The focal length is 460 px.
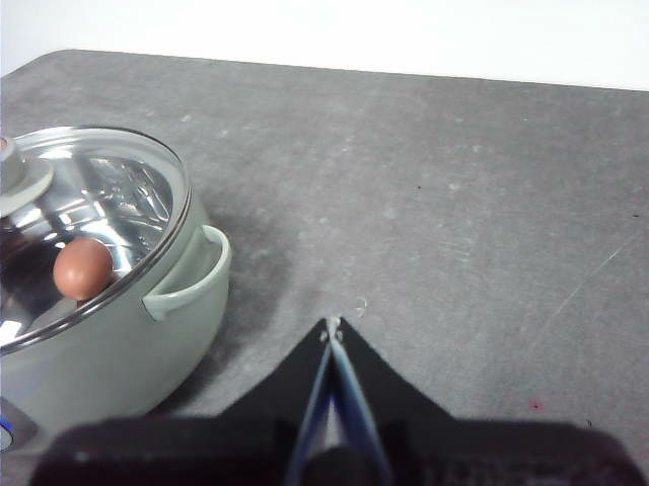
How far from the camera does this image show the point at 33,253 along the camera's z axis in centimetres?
40.4

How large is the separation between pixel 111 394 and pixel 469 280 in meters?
0.308

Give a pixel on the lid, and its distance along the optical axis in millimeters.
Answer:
(102, 208), 423 millimeters

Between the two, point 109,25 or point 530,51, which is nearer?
point 530,51

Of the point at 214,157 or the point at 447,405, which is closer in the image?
the point at 447,405

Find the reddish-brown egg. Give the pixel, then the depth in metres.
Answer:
(84,267), 0.362 metres

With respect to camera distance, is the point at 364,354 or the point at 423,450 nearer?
the point at 423,450

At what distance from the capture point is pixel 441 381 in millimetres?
360

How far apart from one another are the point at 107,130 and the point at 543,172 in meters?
0.457

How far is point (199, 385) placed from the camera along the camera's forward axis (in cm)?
37.4

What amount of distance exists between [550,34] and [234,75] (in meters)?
0.487

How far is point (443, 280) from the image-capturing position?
1.413 ft

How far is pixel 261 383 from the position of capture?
3.53 inches

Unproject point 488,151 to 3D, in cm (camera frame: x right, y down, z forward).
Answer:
(19.3, -11.2, 56.9)

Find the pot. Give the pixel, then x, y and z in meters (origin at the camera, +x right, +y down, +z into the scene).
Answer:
(113, 349), at (-0.136, 0.068, 0.285)

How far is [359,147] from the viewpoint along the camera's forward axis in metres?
0.596

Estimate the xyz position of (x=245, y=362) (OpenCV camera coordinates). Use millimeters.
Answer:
(-73, 103, 386)

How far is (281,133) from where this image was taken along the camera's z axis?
2.078 ft

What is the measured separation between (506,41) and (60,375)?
674 millimetres

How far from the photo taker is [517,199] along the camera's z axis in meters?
0.502
